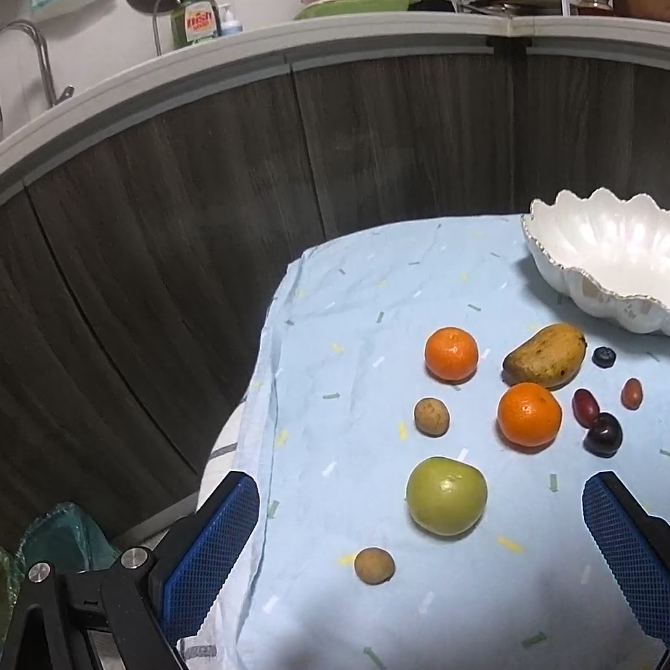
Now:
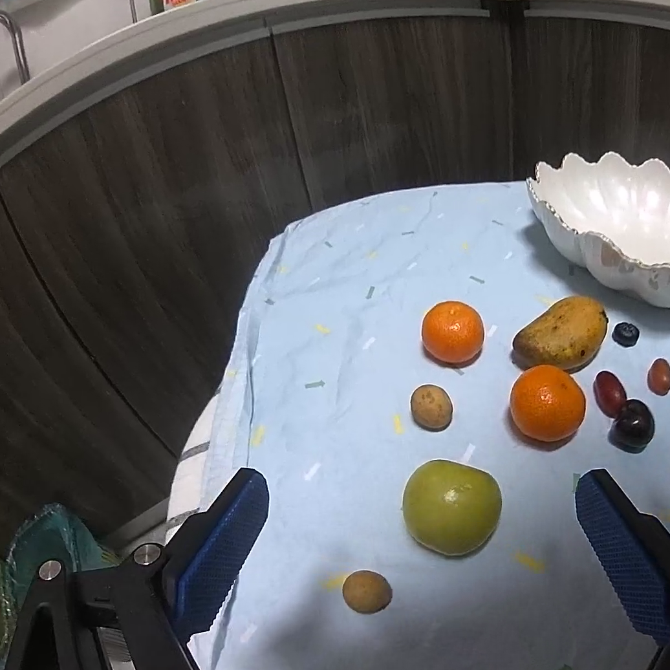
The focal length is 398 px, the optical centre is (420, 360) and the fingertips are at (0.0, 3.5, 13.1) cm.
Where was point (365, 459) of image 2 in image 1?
[374, 459]
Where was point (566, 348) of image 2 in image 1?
[548, 369]
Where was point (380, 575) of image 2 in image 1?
[386, 552]
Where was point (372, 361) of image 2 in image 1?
[381, 377]
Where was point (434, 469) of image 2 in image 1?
[433, 464]
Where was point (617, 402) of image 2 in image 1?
[591, 415]
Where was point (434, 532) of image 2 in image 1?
[431, 515]
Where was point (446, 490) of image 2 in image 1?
[442, 480]
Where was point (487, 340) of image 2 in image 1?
[481, 361]
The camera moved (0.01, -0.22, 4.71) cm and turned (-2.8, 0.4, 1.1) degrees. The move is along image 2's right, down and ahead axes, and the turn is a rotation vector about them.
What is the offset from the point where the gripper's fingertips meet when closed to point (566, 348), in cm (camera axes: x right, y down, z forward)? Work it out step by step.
Same point in image 1: (548, 369)
Lens distortion: too large to triangulate
Depth ≈ 25.2 cm
Right of the camera ≈ 9.7 cm
Down from the camera ≈ -0.8 cm
From the fingertips = (right, down, depth) - fingertips = (9.7, -0.8, 25.2) - (0.0, 3.5, 13.1) = (9.7, -4.3, 12.1) cm
Between the fingers? no
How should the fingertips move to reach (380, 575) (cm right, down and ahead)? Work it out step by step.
Same point in image 1: (386, 552)
Lens distortion: too large to triangulate
Depth ≈ 17.4 cm
Right of the camera ≈ -2.0 cm
Down from the camera ≈ 10.6 cm
From the fingertips = (right, down, depth) - fingertips = (-2.0, 10.6, 17.4) - (0.0, 3.5, 13.1) = (-2.0, 7.1, 4.3) cm
Between the fingers? no
